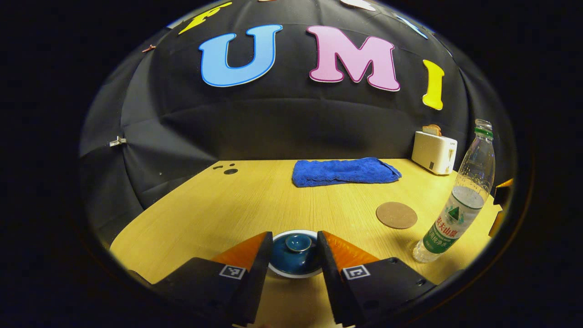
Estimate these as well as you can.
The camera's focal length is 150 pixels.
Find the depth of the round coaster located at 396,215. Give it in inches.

8.5 inches

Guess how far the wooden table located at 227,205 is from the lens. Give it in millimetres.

302 millimetres

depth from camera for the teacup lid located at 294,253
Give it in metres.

0.123 metres

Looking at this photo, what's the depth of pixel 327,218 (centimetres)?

24.8 centimetres

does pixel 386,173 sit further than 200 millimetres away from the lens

Yep

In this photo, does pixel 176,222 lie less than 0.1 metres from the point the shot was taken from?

Nope

